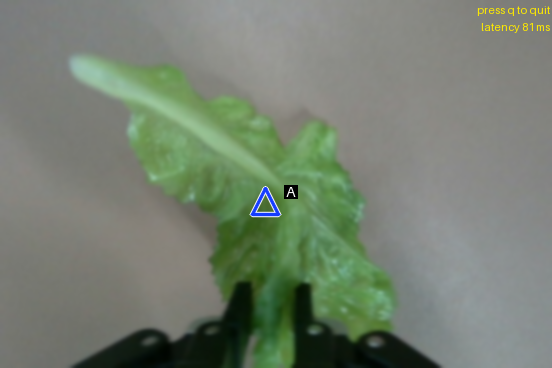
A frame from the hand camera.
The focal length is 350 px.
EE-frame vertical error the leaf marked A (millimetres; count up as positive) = 55
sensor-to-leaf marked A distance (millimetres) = 154
